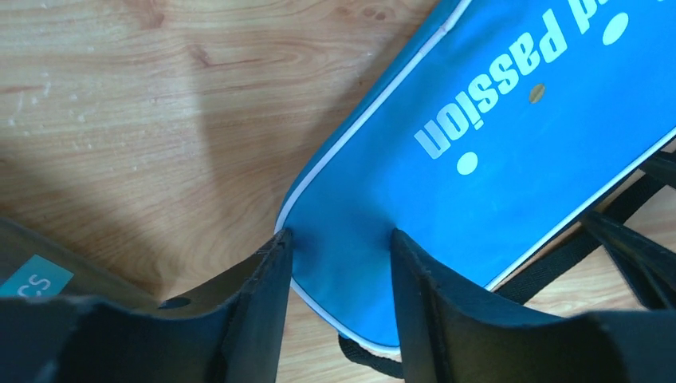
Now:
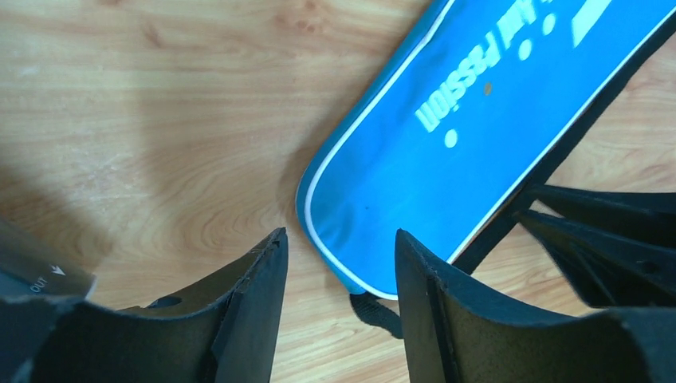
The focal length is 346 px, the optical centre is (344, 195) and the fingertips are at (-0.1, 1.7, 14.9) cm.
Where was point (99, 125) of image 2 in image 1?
[159, 157]
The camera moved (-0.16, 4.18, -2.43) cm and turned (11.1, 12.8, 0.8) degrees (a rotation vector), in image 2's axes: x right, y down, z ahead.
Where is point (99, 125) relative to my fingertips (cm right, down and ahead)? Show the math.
In image 1: (159, 157)
Lens distortion: small
Corrected for the turn = (159, 157) rotated by (-11.1, -12.8, -0.8) degrees = (44, 227)
Disparity in y = 227 - 125 = 102 px
Pixels from centre = 227 - 195 = 32 px
Depth = (focal length * move down - pixels from centre * move ahead) / disparity = (346 * 4.18 - 32 * (-2.43)) / 102 = (1446.28 - (-77.76)) / 102 = 1524.04 / 102 = 14.9 cm
Right of the camera ≈ -10.7 cm
Down from the camera ≈ -3.1 cm
Offset = (right, down, depth) - fingertips = (-10.7, -3.1, 14.9) - (-0.1, 1.7, 14.9) = (-10.6, -4.8, 0.0) cm
Between the fingers? no
